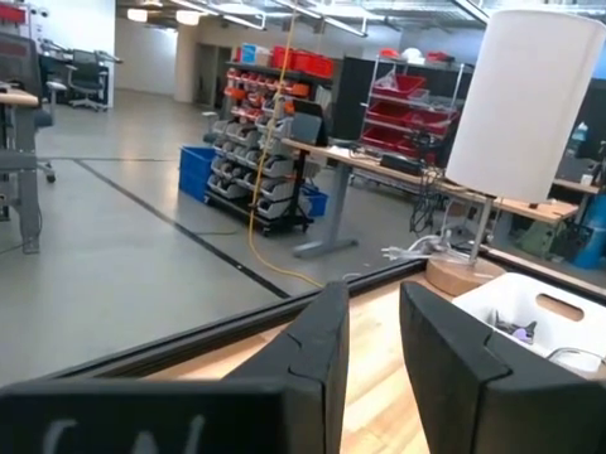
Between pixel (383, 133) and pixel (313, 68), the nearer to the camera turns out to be pixel (313, 68).
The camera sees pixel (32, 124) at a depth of 8.8 ft.
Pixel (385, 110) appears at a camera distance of 15.0 ft.
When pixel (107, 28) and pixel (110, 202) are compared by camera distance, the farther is pixel (107, 28).
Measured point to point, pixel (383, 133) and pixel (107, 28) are 12.7 ft apart.
